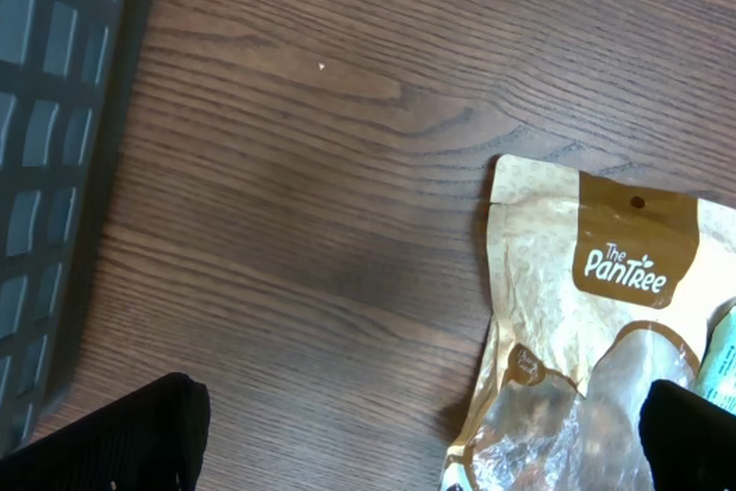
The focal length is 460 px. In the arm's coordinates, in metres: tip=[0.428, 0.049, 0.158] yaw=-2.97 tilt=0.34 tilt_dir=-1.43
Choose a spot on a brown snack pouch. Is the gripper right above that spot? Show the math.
Brown snack pouch: pixel (620, 259)
Where the gripper would land: (413, 266)
Gap right in the picture ~ 0.103 m
Gap up in the picture ~ 0.010 m
Picture right, in the arm's axes = (cos(yaw), sin(yaw)) = (cos(-2.97), sin(-2.97)) = (-0.985, -0.171)
Picture up, in the arm's axes = (-sin(yaw), cos(yaw)) = (0.171, -0.985)
Move = gap right * picture right + gap up * picture up = 0.103 * (-0.985, -0.171) + 0.010 * (0.171, -0.985) = (-0.100, -0.027) m
Target = tip + move = (0.428, 0.049) + (-0.100, -0.027) = (0.328, 0.022) m
Distance to move = sqrt((-0.100)**2 + (-0.027)**2) = 0.104 m
Lined up (within 0.02 m)? 0.104 >= 0.02, so no
